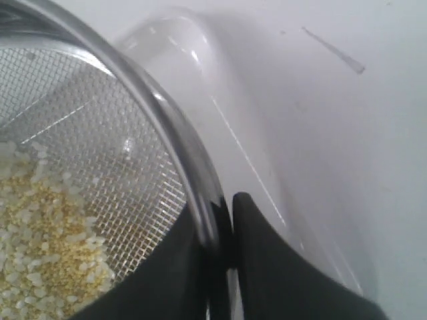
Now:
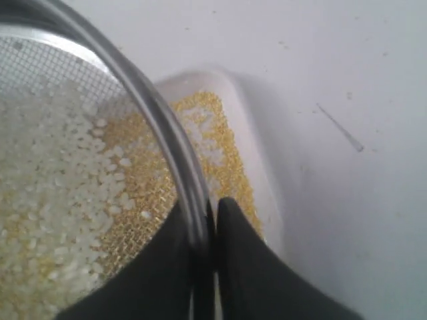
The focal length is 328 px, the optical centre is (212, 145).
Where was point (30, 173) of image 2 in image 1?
out of view
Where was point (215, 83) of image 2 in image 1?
[182, 28]
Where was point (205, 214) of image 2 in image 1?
moved
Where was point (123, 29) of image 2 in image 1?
out of view
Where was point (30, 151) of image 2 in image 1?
out of view
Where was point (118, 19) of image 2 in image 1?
out of view
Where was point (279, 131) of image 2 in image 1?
[261, 73]
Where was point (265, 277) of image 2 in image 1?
on the gripper
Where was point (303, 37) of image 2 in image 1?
out of view
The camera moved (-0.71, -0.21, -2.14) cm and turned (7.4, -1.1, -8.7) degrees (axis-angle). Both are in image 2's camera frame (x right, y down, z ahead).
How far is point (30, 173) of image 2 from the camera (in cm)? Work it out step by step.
Same point in image 1: out of view, so can't triangulate
Depth by eye ≈ 16.0 cm
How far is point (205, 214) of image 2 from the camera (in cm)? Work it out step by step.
Same point in image 1: it moved, so can't triangulate
Depth by eye ≈ 9.3 cm
